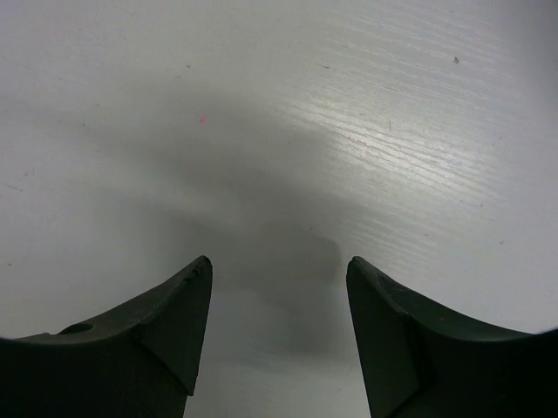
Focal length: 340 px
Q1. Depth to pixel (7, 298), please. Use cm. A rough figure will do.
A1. 18

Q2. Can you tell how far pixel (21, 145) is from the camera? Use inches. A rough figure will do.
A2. 6

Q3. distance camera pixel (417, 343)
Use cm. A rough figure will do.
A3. 7

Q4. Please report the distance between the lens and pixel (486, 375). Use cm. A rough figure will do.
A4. 5

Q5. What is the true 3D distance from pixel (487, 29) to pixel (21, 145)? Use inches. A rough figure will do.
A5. 9

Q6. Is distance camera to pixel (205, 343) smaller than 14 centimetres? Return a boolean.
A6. False

